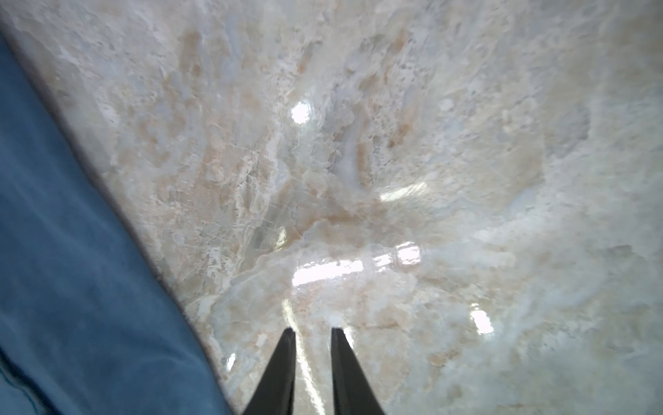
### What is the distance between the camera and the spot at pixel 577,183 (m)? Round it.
0.11

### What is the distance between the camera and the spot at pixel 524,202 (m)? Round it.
0.11

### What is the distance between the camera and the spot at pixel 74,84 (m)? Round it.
0.11

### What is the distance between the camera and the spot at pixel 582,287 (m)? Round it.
0.12

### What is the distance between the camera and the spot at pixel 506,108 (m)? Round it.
0.10

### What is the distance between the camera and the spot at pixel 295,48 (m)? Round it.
0.10

